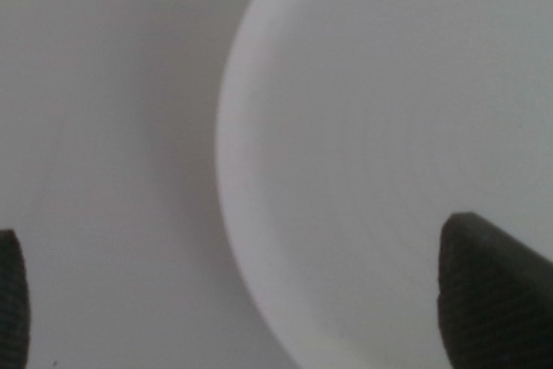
Q: Identify whether the white bowl at pixel (x=456, y=99) is left or right of the gripper in the image.
A: Right.
Q: How far must you still advance to be level with the white bowl at pixel (x=456, y=99)? Roughly is fine. Don't use digits.
A: Four inches.
